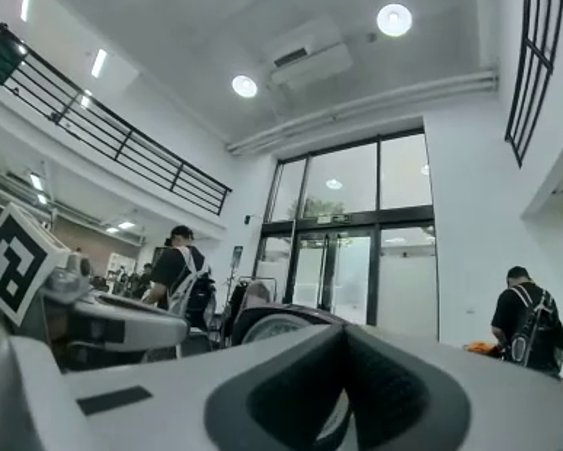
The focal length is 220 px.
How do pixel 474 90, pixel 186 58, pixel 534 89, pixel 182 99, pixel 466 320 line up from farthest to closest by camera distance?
pixel 182 99
pixel 186 58
pixel 474 90
pixel 466 320
pixel 534 89

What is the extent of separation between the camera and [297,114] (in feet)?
15.51

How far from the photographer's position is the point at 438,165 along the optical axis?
265.0cm

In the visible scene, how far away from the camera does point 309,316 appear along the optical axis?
13.87 inches

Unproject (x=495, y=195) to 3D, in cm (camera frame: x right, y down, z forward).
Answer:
(272.1, -38.9, 195.1)

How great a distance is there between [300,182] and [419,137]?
2595 mm

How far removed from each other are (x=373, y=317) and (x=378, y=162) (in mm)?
2672

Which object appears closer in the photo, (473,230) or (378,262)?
(473,230)

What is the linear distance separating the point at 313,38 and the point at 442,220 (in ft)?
11.69

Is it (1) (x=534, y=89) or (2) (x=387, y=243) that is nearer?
(1) (x=534, y=89)

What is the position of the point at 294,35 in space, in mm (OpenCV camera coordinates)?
(14, -3118, 2995)

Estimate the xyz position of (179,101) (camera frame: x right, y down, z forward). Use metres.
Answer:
(-2.370, -2.652, 4.524)

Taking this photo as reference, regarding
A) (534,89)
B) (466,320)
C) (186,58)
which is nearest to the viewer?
(534,89)

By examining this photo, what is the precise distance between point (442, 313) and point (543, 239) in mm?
1592

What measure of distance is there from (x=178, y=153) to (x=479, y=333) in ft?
19.49

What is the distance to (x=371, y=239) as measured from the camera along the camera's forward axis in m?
3.25

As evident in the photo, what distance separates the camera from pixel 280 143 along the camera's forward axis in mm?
5031

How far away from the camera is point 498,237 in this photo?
5.969ft

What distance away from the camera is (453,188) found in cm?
240.5

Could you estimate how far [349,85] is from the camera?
3695mm

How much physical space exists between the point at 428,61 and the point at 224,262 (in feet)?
18.06

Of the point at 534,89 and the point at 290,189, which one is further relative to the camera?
the point at 290,189

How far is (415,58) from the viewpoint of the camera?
266.5 cm
